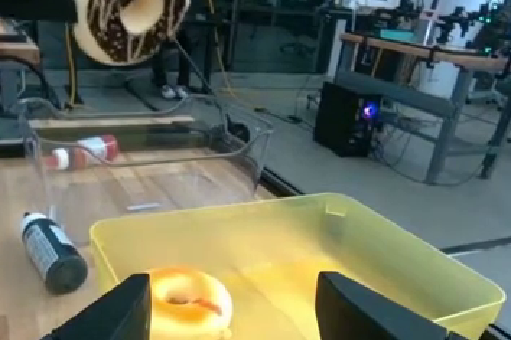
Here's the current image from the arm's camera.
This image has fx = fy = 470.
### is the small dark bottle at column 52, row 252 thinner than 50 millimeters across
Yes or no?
yes

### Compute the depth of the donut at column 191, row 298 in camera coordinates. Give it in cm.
35.7 centimeters

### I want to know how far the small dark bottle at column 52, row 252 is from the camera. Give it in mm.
381 millimeters

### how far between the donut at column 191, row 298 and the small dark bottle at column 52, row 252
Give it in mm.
120 millimeters

